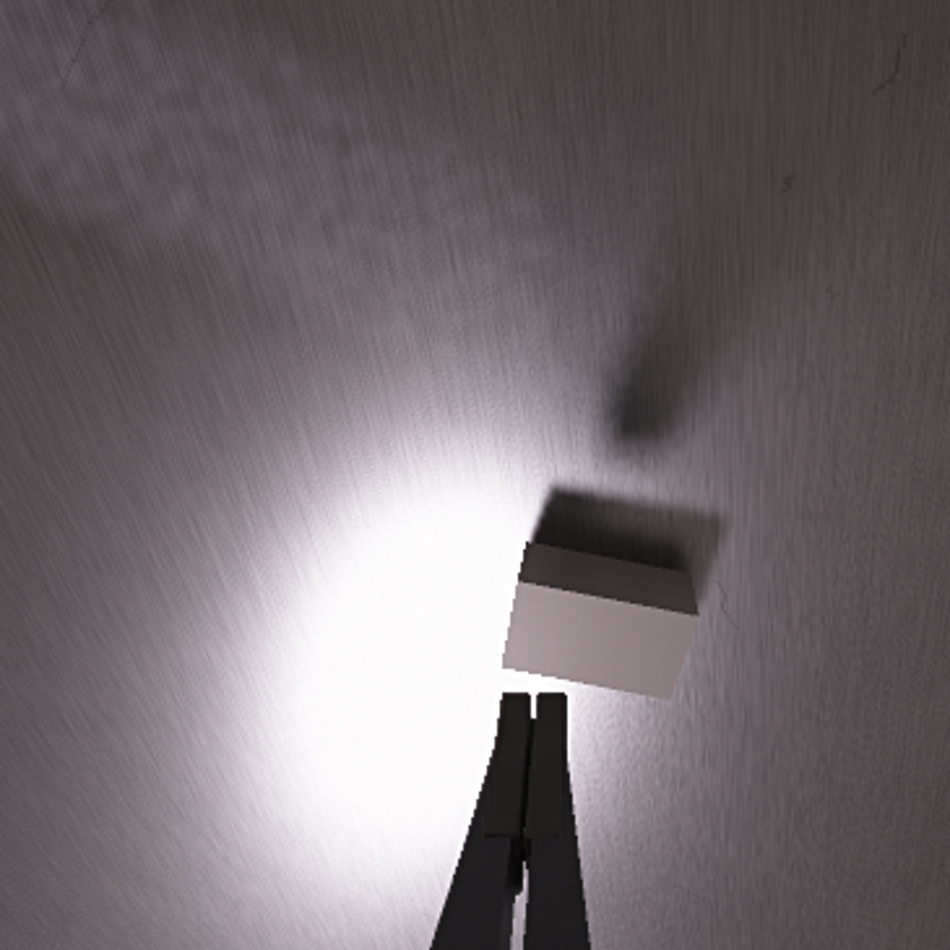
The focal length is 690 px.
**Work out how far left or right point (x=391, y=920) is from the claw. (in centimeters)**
6 cm left.

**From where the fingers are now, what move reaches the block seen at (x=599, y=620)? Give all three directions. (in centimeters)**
1 cm right / 0 cm up / 3 cm forward.

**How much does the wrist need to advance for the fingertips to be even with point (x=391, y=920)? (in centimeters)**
5 cm.

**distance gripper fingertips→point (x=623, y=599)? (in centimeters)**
4 cm.

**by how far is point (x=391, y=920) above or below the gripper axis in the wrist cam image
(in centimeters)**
15 cm down.

